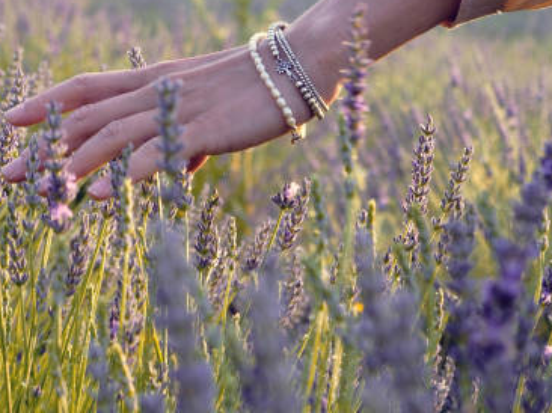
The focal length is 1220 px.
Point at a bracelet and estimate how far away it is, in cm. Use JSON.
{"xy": [273, 88], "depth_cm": 72.1}
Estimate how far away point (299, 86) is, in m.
0.729
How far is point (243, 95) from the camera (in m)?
0.723
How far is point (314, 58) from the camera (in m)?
0.734
